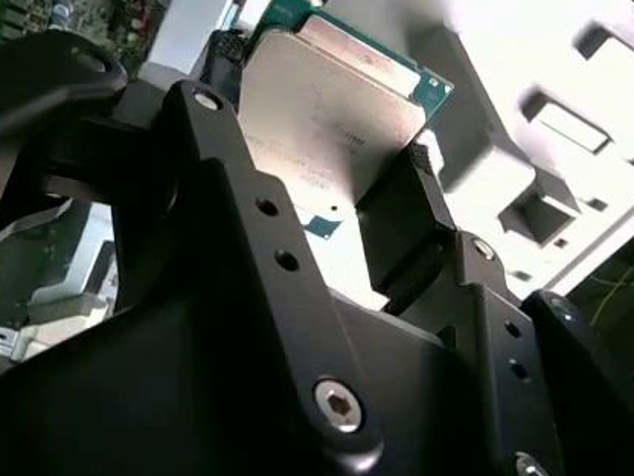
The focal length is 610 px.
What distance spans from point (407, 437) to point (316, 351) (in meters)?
0.020

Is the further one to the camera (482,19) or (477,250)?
(482,19)

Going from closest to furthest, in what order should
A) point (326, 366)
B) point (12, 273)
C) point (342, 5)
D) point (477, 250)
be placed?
1. point (326, 366)
2. point (477, 250)
3. point (12, 273)
4. point (342, 5)

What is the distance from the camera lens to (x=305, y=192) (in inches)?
6.18

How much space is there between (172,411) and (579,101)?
37.9cm

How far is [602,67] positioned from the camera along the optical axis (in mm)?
359

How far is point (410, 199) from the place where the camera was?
145 mm

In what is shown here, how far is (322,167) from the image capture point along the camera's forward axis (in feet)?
0.500

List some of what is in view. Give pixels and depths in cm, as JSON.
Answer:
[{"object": "cpu", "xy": [322, 116], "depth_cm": 14.4}]

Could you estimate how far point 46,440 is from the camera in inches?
2.20

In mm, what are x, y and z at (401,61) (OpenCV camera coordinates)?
(19, -40, 140)

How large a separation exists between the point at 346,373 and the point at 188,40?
143 millimetres

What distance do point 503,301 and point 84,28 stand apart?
0.990 ft

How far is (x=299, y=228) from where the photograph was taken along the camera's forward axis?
0.299 ft

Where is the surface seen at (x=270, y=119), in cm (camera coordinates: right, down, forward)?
(-1.1, -2.8, 14.3)

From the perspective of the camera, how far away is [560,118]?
380 millimetres

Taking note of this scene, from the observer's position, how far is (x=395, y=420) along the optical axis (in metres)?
0.082

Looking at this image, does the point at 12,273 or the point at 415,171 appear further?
the point at 12,273
